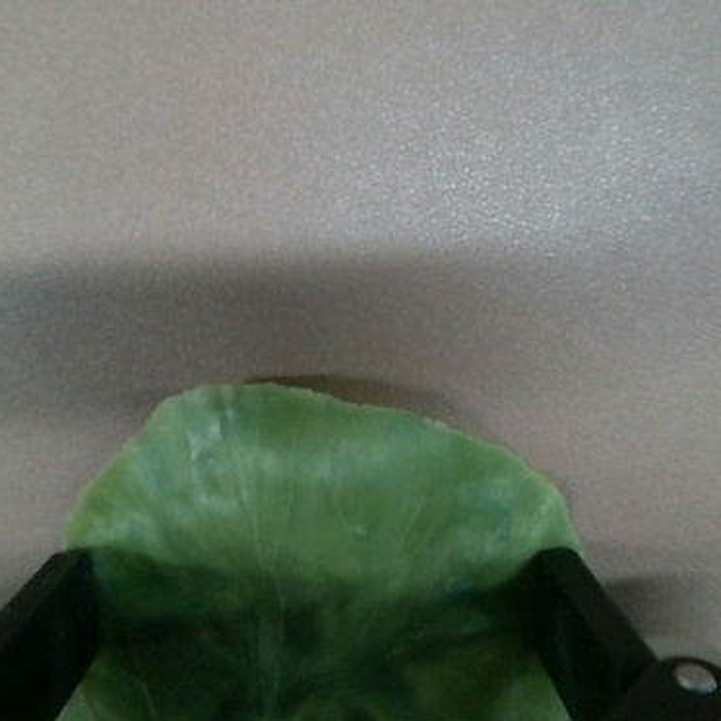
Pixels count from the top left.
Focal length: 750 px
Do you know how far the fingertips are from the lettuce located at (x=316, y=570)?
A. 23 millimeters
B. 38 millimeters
B
